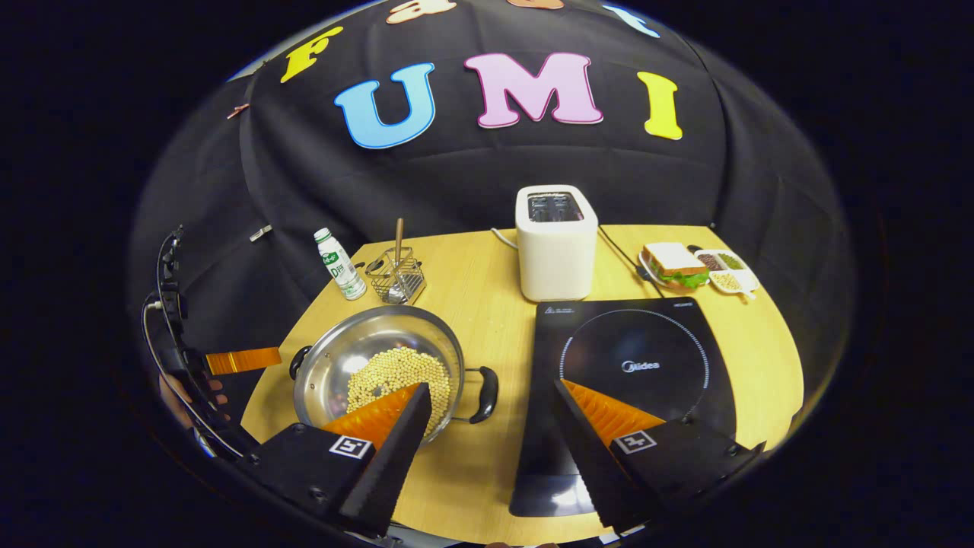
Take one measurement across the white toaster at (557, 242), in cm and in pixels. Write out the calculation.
True size ≈ 12.5 cm
Endpoints: (516, 244), (596, 242)
Size in pixels = √((596 − 516)² + (244 − 242)²) = 80 px
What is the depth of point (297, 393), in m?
0.25
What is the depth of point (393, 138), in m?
0.57
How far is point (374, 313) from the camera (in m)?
0.38
